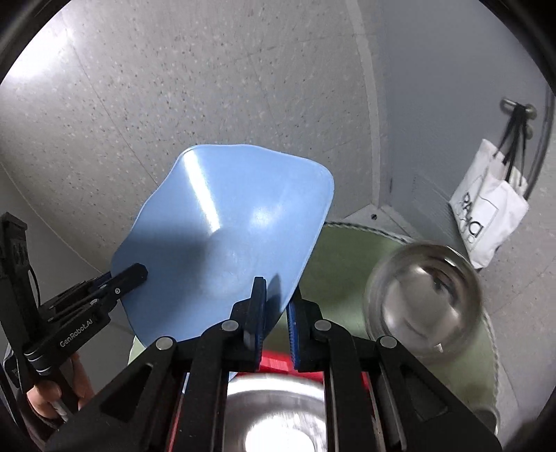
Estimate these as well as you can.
Pixel column 407, row 186 and pixel column 424, row 139 differ in depth, and the closer of them is pixel column 424, row 139.
The distance from the camera to pixel column 393, row 165 is 1128 mm.
Pixel column 434, row 288 is at a depth of 180 mm.
The depth of pixel column 116, row 95 is 517 mm.
The camera is separated from pixel column 340, row 216 by 1447 mm.
In this image, the depth of pixel column 391, row 183 is roughly 1252 mm.
